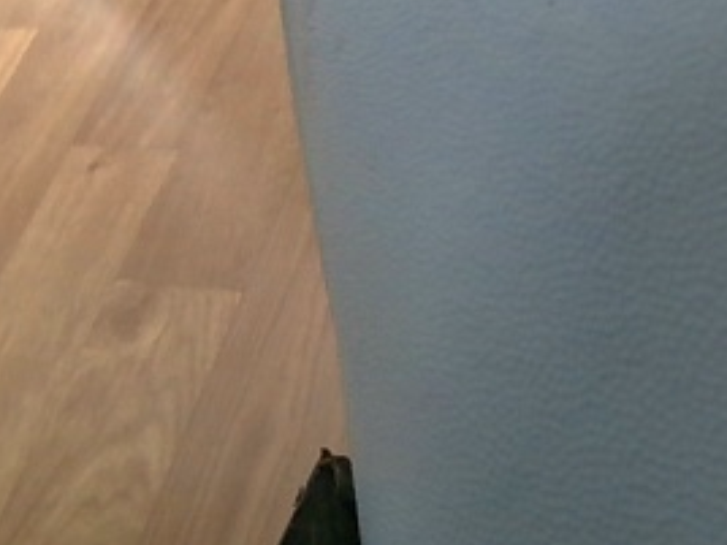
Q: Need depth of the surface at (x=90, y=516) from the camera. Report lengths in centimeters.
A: 69.1
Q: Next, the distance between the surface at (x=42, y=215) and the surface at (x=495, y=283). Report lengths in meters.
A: 0.848
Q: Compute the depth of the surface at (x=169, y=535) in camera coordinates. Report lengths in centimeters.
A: 66.1
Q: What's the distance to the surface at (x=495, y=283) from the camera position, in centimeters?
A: 6.8
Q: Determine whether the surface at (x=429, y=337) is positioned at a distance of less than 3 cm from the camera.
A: No
